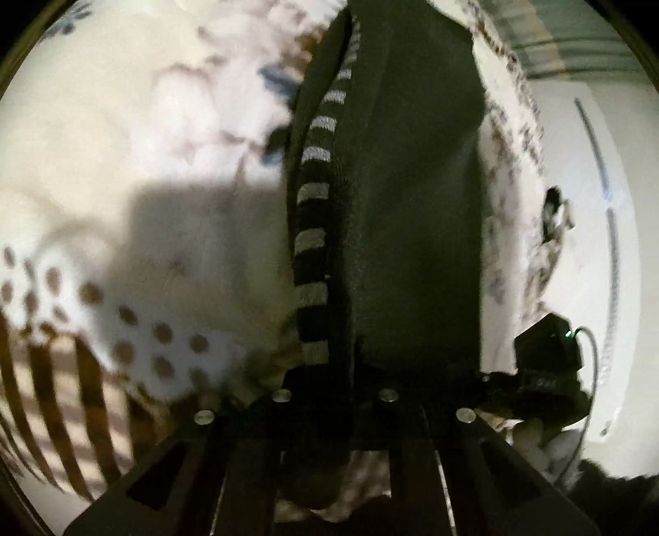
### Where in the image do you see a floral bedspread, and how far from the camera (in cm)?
(165, 124), 8.6 cm

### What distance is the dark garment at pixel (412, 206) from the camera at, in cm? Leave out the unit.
19.1

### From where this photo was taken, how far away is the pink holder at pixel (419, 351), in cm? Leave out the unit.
Not in frame

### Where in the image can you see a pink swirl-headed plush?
Not in the image

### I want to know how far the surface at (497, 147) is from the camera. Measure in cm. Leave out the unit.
32.4

